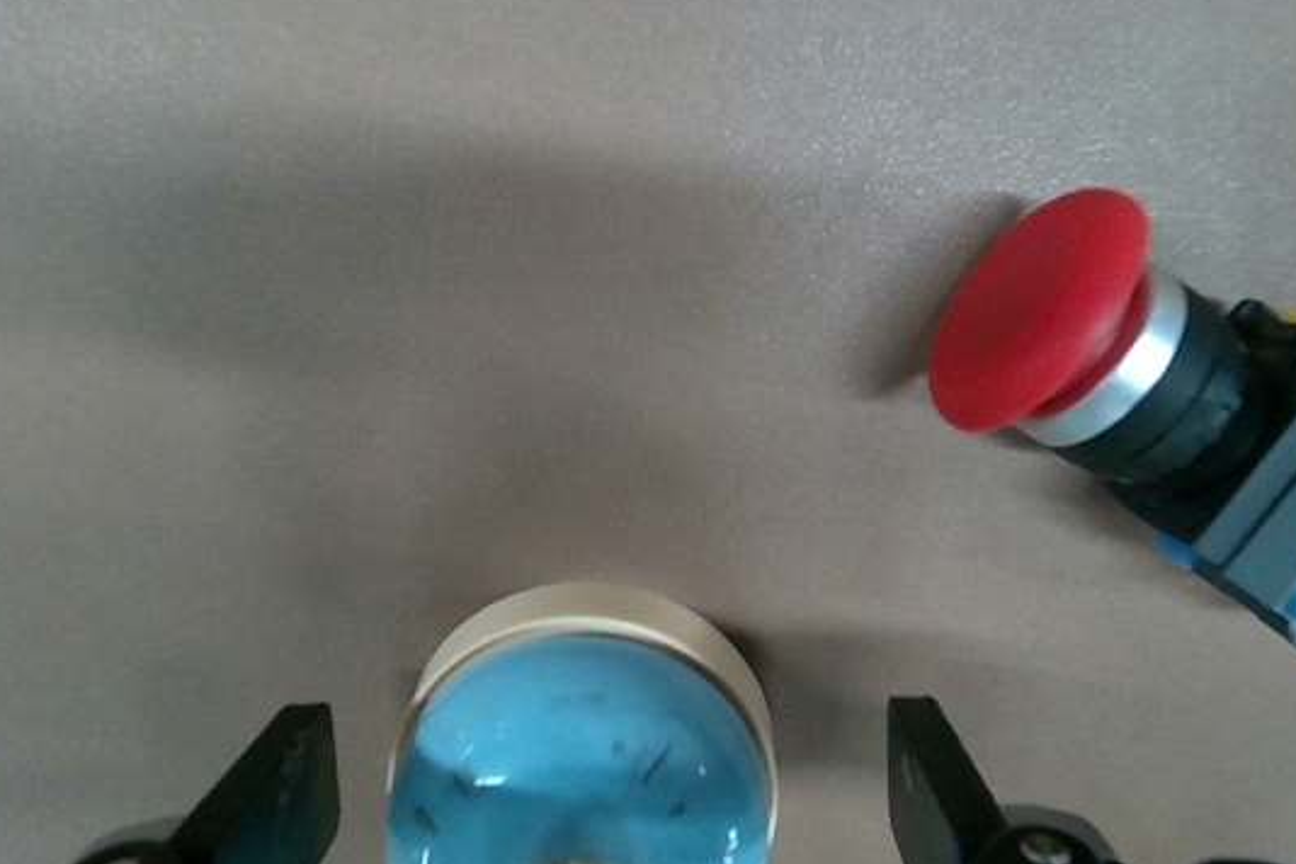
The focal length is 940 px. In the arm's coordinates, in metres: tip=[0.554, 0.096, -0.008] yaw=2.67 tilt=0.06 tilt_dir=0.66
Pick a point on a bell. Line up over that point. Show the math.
Bell: at (583, 811)
Spot straight below the gripper: (610, 716)
Offset right in the image ≈ -0.001 m
Offset up in the image ≈ 0.007 m (measured parallel to the ground, though from here the point appears below the landing spot)
Image right, in the arm's axes = (cos(yaw), sin(yaw)) = (cos(2.67), sin(2.67)) = (-0.891, 0.454)
Image up, in the arm's axes = (-sin(yaw), cos(yaw)) = (-0.454, -0.891)
Move = offset right * image right + offset up * image up = -0.001 * (-0.891, 0.454) + 0.007 * (-0.454, -0.891) = (-0.002, -0.007) m
Target = tip + move = (0.554, 0.096) + (-0.002, -0.007) = (0.552, 0.089) m
Distance to move = sqrt((-0.002)^2 + (-0.007)^2) = 0.007 m
Lined up already (within 0.02 m)? 0.007 < 0.02, so yes
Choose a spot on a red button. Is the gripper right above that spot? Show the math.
Red button: at (1044, 311)
Spot straight below the gripper: (610, 716)
Offset right in the image ≈ 0.059 m
Offset up in the image ≈ 0.074 m
Image right, in the arm's axes = (cos(yaw), sin(yaw)) = (cos(2.67), sin(2.67)) = (-0.891, 0.454)
Image up, in the arm's axes = (-sin(yaw), cos(yaw)) = (-0.454, -0.891)
Move = offset right * image right + offset up * image up = 0.059 * (-0.891, 0.454) + 0.074 * (-0.454, -0.891) = (-0.086, -0.039) m
Target = tip + move = (0.554, 0.096) + (-0.086, -0.039) = (0.468, 0.057) m
Distance to move = sqrt((-0.086)^2 + (-0.039)^2) = 0.094 m
Lined up (within 0.02 m)? 0.094 >= 0.02, so no
